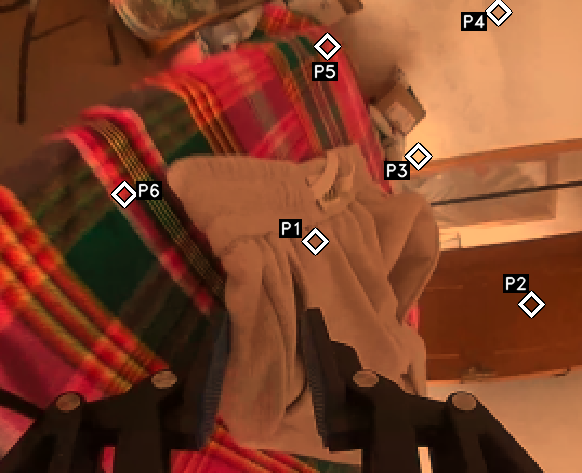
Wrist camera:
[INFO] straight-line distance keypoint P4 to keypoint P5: 1.13 meters
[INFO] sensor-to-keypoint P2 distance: 1.41 meters
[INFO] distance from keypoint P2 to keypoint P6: 1.94 meters
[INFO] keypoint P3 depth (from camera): 1.48 meters
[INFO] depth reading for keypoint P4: 0.89 meters
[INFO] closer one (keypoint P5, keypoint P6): keypoint P6
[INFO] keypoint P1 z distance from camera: 0.23 meters
